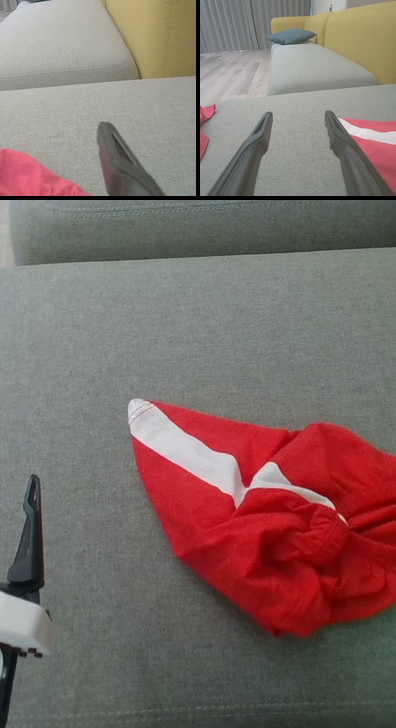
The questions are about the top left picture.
[request] Is pixel x=36, y=135 at a shallower depth than pixel x=182, y=180?
1. Yes 2. No
[reply] 2
[request] Guess how far pixel x=65, y=153 is from the lens.
1. 42 centimeters 2. 30 centimeters
[reply] 2
[request] i need the depth for pixel x=144, y=56
1. 17 centimeters 2. 68 centimeters 3. 8 centimeters 4. 34 centimeters
[reply] 2
